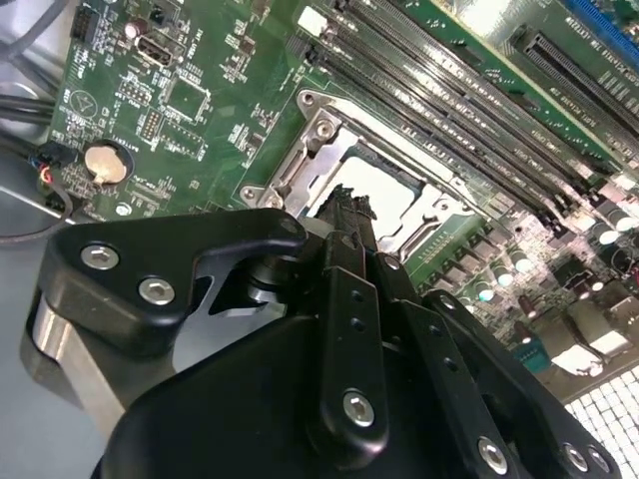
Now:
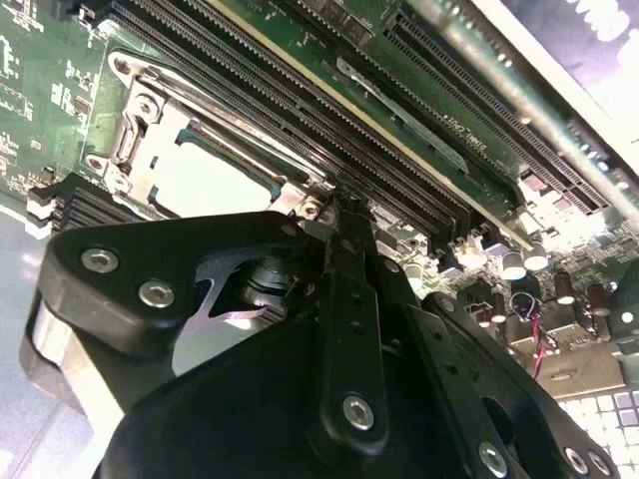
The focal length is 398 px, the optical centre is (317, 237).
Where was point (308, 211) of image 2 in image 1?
[442, 207]
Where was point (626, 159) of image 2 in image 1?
out of view
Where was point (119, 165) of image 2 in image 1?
[278, 189]
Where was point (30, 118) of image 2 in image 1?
[200, 159]
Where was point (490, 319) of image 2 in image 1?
[591, 288]
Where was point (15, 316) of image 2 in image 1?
hidden
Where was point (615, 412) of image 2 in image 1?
out of view
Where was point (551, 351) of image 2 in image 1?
out of view
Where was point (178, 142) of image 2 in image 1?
[343, 158]
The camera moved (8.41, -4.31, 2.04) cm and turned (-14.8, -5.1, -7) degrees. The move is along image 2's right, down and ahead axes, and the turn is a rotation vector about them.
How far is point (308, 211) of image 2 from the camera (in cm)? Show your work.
Match in image 1: (442, 207)
Lens distortion: small
Without the rotation = (442, 207) rotated by (14.8, 5.1, 7) degrees = (499, 116)
Parallax in x = 499 - 308 = 191 px
Pixels from centre = 499 - 317 = 182 px
Depth = (focal length * move right - pixels from centre * move ahead) / parallax = (398 * 8.41 - 182 * 2.04) / 191 = (3347.18 - 371.28) / 191 = 2975.9 / 191 = 15.6 cm
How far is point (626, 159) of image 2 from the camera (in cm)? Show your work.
Match in image 1: out of view, so can't triangulate
Depth by eye: about 4.7 cm
